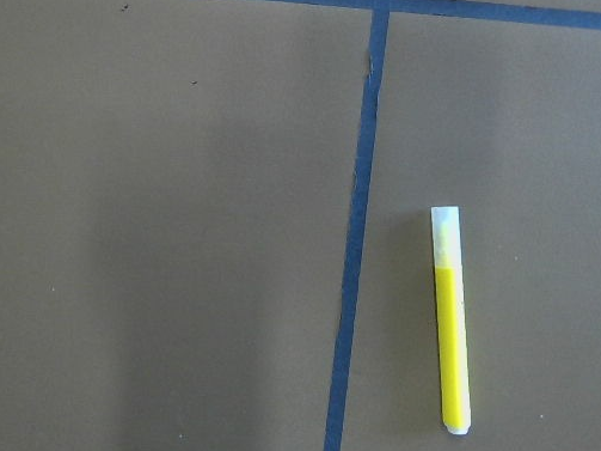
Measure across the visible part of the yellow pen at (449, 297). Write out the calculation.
True size ~ 13.4 cm
Opposite edges: (444, 208), (457, 434)
Size in pixels = sqrt((457 - 444)**2 + (434 - 208)**2) = 226 px
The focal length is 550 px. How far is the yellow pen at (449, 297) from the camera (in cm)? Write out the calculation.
Depth = focal length * true size / size in pixels = 550 * 13.4 / 226 = 32.6 cm
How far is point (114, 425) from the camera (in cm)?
34.5
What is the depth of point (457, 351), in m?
0.33
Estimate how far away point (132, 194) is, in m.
0.35
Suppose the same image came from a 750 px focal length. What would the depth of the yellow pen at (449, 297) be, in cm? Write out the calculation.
Depth = focal length * true size / size in pixels = 750 * 13.4 / 226 = 44.5 cm
